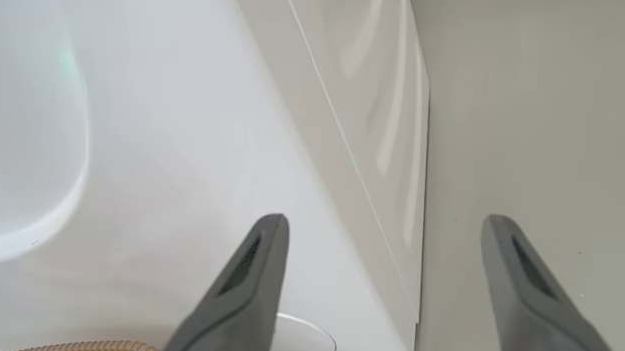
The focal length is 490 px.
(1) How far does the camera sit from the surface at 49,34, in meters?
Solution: 0.255 m
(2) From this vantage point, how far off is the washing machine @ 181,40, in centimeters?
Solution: 22.3 cm
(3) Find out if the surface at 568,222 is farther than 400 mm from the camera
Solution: yep
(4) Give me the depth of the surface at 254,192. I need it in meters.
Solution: 0.286 m
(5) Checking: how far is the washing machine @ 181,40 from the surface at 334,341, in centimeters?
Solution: 27.7 cm
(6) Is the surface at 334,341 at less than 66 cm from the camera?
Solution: yep
